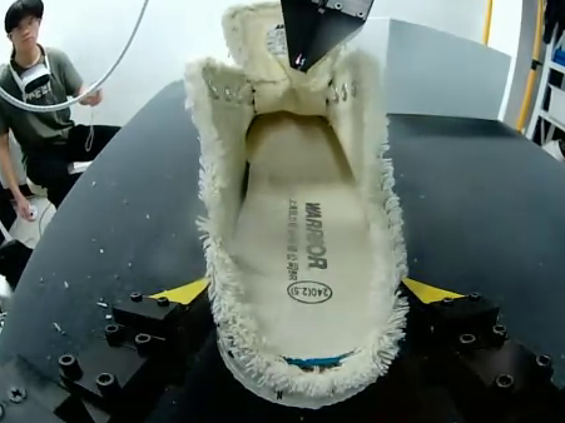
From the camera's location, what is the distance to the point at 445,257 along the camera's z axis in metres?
0.140

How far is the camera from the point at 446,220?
16.5cm

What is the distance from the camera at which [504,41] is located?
117.3 centimetres

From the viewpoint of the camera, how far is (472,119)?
1.173 feet

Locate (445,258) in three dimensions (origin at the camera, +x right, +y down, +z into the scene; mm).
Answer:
(99, 31, 139)

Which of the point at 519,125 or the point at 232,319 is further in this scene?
the point at 519,125

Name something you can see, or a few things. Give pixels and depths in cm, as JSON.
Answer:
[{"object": "tongue", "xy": [263, 48], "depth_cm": 16.3}]

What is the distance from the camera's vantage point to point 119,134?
0.312m

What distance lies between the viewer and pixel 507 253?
134mm

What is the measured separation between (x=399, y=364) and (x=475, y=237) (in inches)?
4.47

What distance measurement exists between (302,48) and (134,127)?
1.050 ft

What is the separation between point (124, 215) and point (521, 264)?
0.953 ft

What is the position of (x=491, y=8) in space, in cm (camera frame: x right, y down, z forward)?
(106.1, -104.3, 72.3)

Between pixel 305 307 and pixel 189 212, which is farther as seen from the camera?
pixel 189 212

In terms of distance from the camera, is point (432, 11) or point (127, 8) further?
point (432, 11)

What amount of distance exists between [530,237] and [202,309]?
23.2 cm

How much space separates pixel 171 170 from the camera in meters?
0.227

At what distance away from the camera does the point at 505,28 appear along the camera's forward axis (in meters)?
1.098
